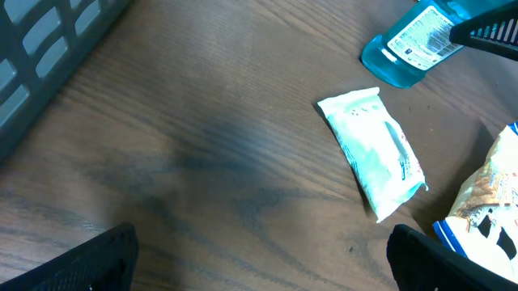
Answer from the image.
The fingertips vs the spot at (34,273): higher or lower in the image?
higher
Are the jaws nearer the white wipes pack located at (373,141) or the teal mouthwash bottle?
the white wipes pack
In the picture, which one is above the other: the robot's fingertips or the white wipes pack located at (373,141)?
the white wipes pack located at (373,141)
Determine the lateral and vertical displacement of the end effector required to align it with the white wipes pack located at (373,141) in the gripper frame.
right by 10.3 cm / down by 2.9 cm
